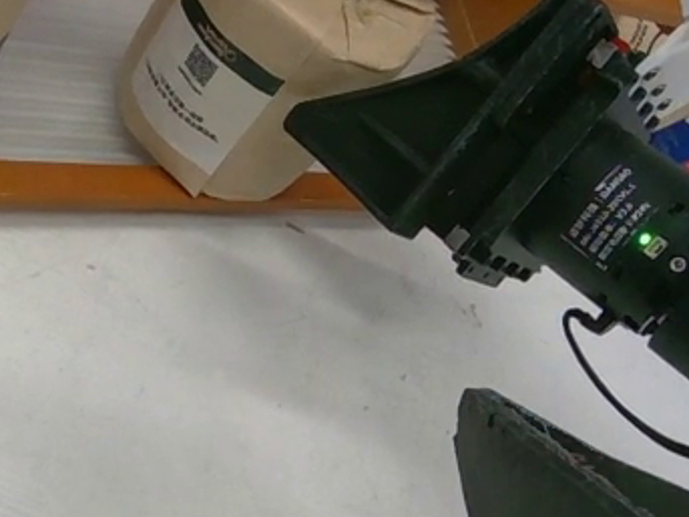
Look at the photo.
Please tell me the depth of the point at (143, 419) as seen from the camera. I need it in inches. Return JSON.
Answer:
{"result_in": 15.0}
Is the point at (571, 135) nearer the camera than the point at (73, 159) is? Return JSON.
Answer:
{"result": true}
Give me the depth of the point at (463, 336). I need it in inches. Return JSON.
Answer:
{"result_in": 20.4}
